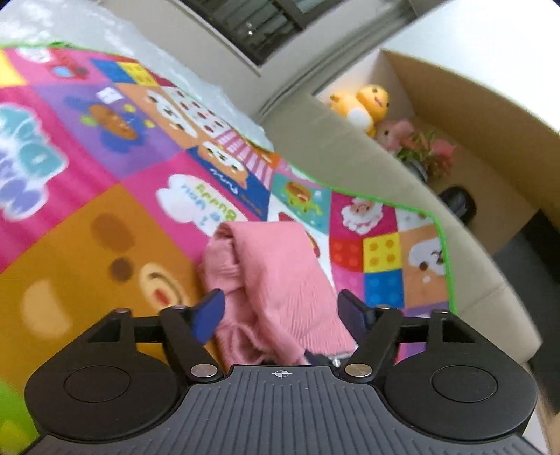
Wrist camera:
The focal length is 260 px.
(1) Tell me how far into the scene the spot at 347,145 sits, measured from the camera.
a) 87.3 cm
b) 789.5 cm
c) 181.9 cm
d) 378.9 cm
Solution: a)
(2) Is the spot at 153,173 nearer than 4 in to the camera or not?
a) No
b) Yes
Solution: a)
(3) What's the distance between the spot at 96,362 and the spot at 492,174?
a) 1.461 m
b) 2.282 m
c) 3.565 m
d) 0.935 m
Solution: a)
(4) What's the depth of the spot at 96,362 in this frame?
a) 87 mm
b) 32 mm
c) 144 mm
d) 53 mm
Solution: d)
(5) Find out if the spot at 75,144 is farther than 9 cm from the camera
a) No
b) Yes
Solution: b)
